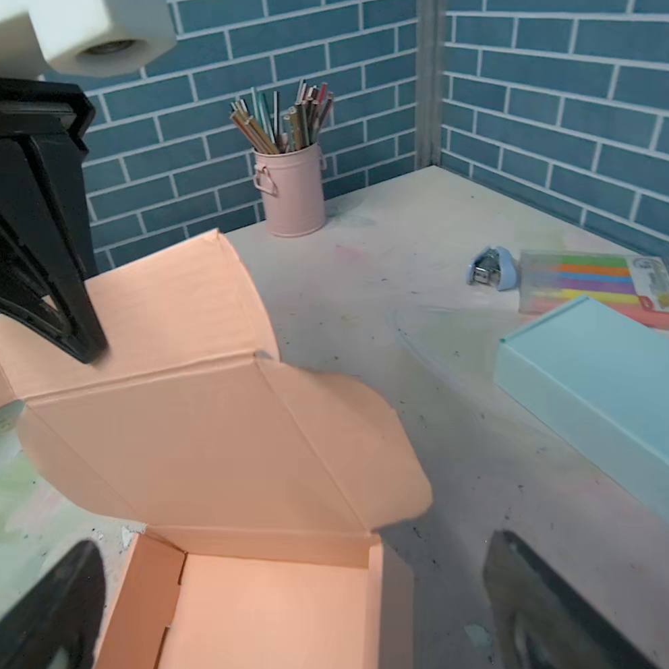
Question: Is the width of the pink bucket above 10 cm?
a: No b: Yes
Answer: a: No

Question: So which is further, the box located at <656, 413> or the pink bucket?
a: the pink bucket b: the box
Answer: a: the pink bucket

